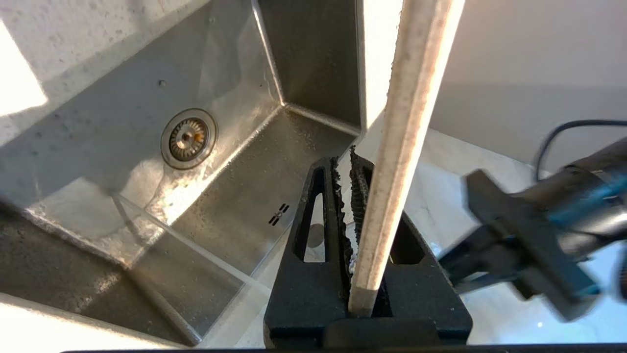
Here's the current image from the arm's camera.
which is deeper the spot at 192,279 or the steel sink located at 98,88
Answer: The spot at 192,279 is the more distant one.
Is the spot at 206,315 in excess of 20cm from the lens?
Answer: yes
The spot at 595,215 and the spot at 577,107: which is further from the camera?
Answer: Probably the spot at 577,107.
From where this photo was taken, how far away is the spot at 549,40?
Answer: Its depth is about 52.8cm.
